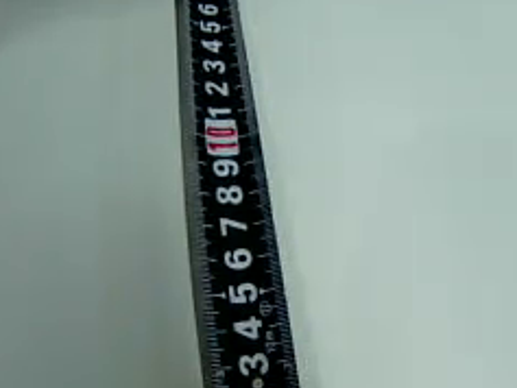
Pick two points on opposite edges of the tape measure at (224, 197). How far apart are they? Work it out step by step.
Actual span ≈ 2.4 cm
Endpoints: (188, 203), (268, 192)
Span in the image = sqrt((268 - 188)^2 + (203 - 192)^2) = 81 px
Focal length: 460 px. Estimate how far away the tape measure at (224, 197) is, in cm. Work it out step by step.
Distance = focal length * actual span / span in the image = 460 * 2.4 / 81 = 13.6 cm
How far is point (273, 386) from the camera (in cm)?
11.6
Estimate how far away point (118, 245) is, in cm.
14.7
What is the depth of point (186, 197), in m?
0.147
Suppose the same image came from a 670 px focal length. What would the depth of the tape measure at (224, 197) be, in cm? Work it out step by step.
Distance = focal length * actual span / span in the image = 670 * 2.4 / 81 = 19.9 cm
